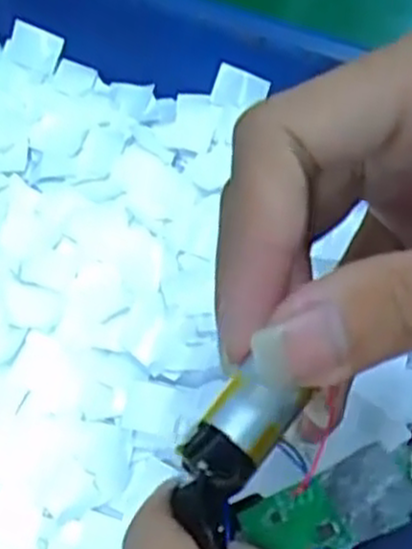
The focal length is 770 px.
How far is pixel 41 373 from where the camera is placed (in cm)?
24.2

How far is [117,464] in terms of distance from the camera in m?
0.235

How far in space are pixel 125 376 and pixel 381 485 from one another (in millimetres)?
112

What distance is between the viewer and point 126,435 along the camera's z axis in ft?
0.773

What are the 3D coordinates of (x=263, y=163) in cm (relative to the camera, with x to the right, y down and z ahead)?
(1.1, -2.2, 15.3)

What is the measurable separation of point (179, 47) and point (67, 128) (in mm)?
54

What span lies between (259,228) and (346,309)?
2.4 cm

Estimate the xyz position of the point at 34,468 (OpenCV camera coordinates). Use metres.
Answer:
(-0.053, 0.060, 0.235)

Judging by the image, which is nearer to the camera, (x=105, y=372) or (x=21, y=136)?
(x=105, y=372)

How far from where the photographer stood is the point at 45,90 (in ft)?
1.006

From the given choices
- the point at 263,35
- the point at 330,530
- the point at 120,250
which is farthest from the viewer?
the point at 263,35

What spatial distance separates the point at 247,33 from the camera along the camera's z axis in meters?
0.292

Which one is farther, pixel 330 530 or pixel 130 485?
pixel 130 485

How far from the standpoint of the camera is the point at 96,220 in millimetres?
263

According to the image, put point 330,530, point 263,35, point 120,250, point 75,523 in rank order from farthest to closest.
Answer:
point 263,35
point 120,250
point 75,523
point 330,530

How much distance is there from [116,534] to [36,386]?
0.052 metres

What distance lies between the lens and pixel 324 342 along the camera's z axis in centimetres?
14.0

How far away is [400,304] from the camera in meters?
0.141

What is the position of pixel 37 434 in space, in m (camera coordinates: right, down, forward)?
(-0.052, 0.050, 0.237)

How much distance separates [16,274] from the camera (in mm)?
251

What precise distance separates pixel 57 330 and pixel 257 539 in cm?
11.4

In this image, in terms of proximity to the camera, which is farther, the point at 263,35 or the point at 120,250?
the point at 263,35

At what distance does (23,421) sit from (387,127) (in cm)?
14.7
